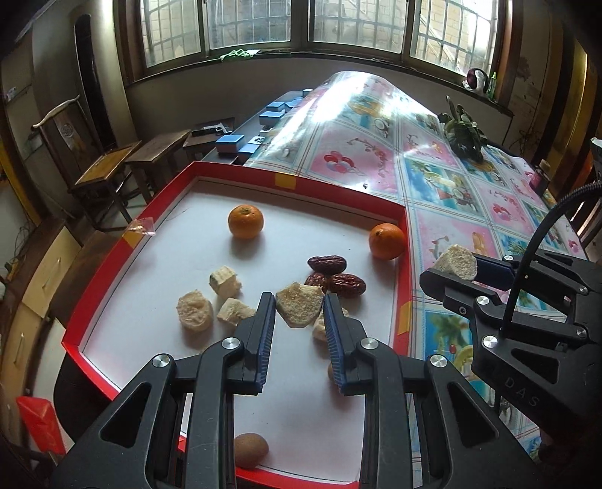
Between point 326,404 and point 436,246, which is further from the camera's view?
point 436,246

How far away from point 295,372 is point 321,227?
14.2 centimetres

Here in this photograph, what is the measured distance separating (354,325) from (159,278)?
180 mm

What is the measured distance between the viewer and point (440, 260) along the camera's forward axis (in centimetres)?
12.8

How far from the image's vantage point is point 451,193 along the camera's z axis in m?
0.300

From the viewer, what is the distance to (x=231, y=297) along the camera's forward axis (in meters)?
0.177

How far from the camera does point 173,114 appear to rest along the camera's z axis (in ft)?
4.230

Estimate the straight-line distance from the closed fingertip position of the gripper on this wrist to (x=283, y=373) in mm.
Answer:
58

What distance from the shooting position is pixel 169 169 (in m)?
1.344

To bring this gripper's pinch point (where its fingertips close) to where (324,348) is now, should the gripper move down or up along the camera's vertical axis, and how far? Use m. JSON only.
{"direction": "down", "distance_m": 0.042}

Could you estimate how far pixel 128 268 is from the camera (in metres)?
0.190

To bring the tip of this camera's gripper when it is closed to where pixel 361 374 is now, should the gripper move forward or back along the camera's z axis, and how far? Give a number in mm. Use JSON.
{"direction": "back", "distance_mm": 64}

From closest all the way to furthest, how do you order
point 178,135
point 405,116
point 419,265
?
point 419,265
point 405,116
point 178,135

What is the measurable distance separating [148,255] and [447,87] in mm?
1495

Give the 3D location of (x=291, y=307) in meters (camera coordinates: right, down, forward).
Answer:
(-0.004, 0.032, 0.116)

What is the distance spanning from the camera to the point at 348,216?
249mm

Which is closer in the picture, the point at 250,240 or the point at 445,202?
the point at 250,240

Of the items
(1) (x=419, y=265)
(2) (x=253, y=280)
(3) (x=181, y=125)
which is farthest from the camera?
(3) (x=181, y=125)

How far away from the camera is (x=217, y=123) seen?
1134 millimetres

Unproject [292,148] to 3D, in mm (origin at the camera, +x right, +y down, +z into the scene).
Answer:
(-9, -139, 311)

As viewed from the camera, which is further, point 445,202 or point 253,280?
point 445,202

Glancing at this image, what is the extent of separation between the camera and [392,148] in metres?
0.367

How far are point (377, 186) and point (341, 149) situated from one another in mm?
82

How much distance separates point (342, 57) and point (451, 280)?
1.321 m

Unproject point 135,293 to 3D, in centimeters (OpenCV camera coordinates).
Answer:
(-15.2, 4.5, 17.4)

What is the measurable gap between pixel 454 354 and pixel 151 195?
1.583 meters

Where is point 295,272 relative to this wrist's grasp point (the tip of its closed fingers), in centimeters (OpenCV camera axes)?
(-0.2, -1.1, 6.9)
